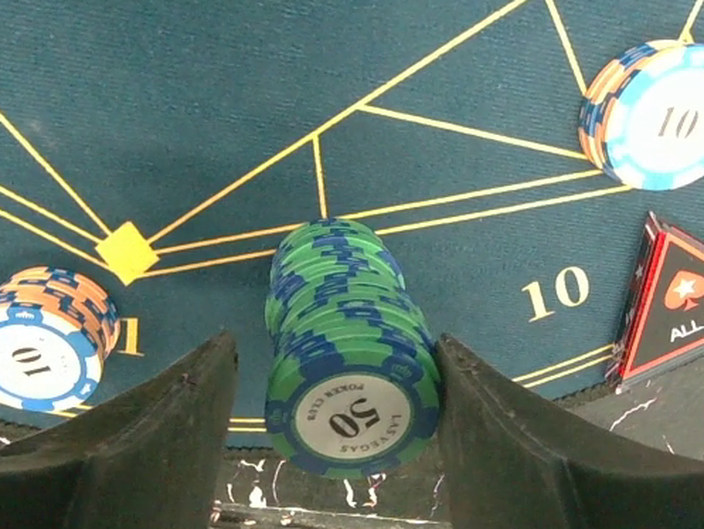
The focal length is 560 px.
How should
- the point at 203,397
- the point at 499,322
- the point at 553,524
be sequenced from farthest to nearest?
1. the point at 499,322
2. the point at 203,397
3. the point at 553,524

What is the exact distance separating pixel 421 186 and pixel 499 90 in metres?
0.035

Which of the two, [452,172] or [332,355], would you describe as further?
[452,172]

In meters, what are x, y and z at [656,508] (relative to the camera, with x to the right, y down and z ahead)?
(0.026, 0.021, 0.047)

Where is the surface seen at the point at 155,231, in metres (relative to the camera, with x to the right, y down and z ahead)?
(-0.061, -0.010, 0.171)

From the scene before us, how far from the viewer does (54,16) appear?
0.461ft

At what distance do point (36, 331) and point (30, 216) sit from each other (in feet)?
0.116

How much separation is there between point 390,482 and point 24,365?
0.155 metres

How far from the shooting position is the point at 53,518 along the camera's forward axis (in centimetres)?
5.4

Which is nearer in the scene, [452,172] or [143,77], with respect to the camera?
[143,77]

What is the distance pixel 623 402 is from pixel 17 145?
0.239 metres

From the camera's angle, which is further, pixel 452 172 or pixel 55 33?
pixel 452 172

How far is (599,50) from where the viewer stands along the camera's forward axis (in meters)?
0.157

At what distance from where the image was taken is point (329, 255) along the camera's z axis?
0.493ft

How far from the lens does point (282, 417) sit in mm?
122

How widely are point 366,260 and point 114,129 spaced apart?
0.080 metres

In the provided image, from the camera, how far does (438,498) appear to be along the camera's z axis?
25.0 centimetres

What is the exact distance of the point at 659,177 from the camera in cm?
16.2

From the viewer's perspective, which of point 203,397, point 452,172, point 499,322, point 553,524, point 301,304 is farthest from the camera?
point 499,322

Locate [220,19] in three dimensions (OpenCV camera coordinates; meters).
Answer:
(-0.034, -0.064, 0.145)

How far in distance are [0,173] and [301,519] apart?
191 mm

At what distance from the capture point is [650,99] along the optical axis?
151 millimetres

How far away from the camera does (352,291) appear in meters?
0.134
